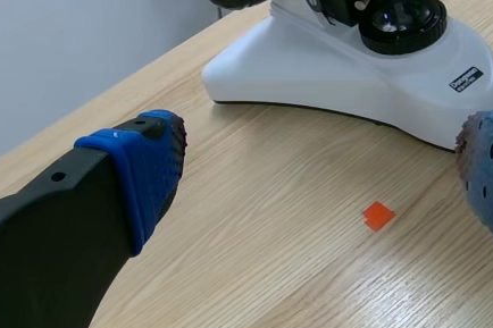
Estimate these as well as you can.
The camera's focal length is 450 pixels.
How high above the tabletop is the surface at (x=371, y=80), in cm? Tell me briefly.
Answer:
It's 5.9 centimeters up.
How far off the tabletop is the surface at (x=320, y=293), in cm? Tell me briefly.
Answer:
It's 0.0 centimeters up.
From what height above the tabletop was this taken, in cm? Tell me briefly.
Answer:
It's 27.9 centimeters up.
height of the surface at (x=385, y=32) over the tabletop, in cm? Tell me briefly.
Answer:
Its height is 8.7 centimeters.
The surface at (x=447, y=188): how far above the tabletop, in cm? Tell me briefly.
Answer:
Its height is 0.0 centimeters.
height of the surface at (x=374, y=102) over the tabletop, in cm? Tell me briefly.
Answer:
It's 3.7 centimeters up.
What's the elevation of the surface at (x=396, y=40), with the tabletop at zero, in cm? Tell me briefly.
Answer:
Its height is 8.4 centimeters.
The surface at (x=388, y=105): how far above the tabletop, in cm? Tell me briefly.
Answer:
It's 3.8 centimeters up.
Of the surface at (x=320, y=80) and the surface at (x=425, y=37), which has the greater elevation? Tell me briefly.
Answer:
It's the surface at (x=425, y=37).
